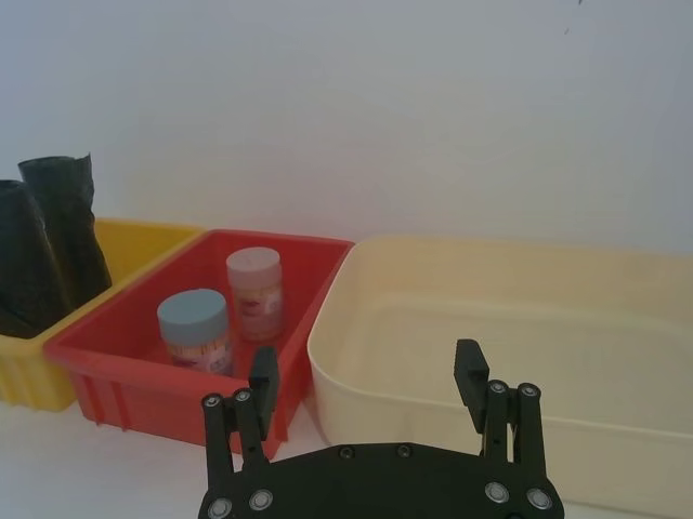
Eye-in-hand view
Depth reading at the surface at (1, 175) in centimetres? 62.4
How far does the surface at (192, 503) lie from the point of view of this shot in centimetres? 26.8
How far is the surface at (78, 173) from where the picture was taken in centimetres? 41.5
Quick check: how far is the surface at (50, 236) from the surface at (78, 173) in centimetres? 7.0
Looking at this photo, what's the depth of the surface at (165, 248) in centimetres? 51.2
How far from the camera would you say the surface at (506, 341) is in centimetres? 42.1
If you stretched a string from the surface at (506, 341) straight to the surface at (192, 503), how long would it be in centimetres? 30.6
From the camera, how far is the surface at (448, 284) in centimetres? 47.8
